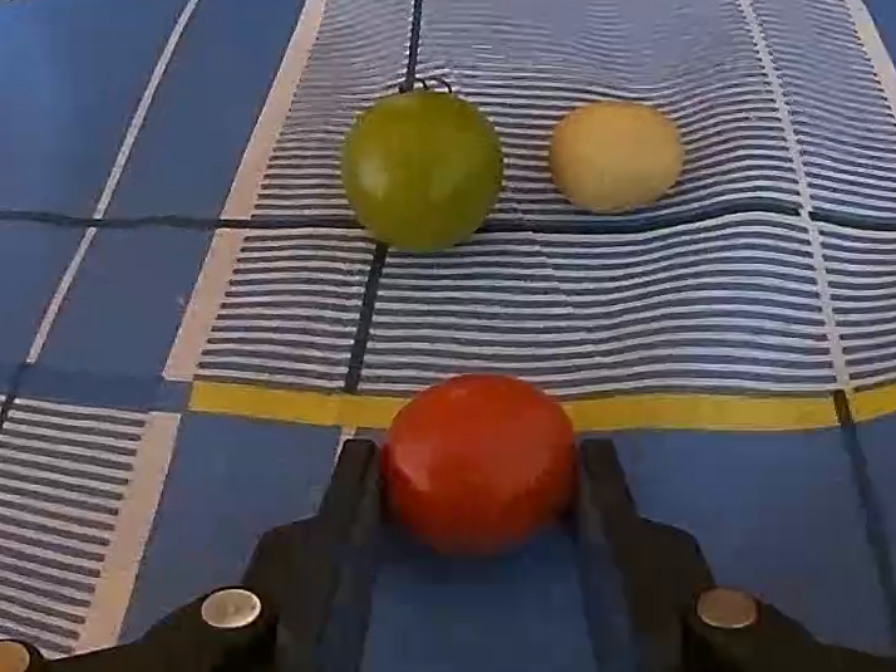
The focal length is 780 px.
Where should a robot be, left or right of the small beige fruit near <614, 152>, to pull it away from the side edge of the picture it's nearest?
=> Left
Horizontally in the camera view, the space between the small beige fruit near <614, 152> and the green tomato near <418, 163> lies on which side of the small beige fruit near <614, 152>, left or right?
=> Left
